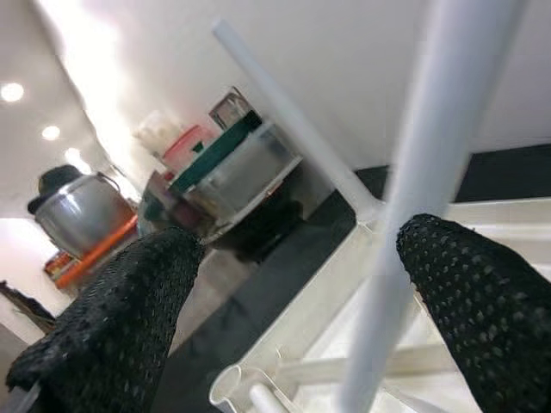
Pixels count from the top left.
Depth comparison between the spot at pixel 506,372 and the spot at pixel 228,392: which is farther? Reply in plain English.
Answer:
The spot at pixel 228,392, I'd say.
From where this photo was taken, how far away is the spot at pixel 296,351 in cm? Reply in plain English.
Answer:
43.6 cm.
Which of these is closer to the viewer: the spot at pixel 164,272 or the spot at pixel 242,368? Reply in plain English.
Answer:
The spot at pixel 164,272 is nearer the lens.
